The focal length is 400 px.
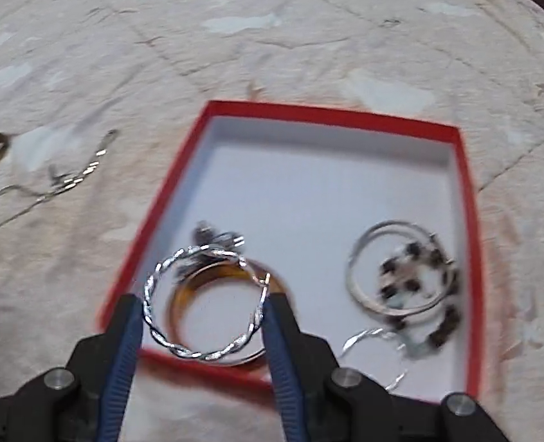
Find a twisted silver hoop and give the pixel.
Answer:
[208,351]

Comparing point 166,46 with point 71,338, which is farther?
point 166,46

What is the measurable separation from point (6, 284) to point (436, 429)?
28.8 centimetres

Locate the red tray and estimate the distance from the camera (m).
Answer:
(159, 210), 0.254 m

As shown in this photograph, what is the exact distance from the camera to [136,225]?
0.902ft

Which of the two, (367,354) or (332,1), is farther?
(332,1)

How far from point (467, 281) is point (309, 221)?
0.383ft

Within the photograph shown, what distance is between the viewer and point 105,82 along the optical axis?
0.420 meters

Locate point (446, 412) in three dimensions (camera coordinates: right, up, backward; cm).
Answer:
(3.9, -4.1, -7.2)

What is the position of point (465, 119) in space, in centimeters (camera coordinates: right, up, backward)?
(18.9, 9.2, -33.8)

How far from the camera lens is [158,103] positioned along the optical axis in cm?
37.6

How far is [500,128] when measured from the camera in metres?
0.329

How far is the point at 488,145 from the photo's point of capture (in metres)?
0.315

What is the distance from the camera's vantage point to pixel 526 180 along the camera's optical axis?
0.284 m

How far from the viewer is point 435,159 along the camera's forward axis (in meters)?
0.298

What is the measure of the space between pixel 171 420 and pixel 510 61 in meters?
0.529

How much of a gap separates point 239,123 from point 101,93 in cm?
19.8

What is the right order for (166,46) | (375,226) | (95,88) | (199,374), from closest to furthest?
(199,374), (375,226), (95,88), (166,46)

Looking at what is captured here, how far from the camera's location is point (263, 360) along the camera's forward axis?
8.38 inches
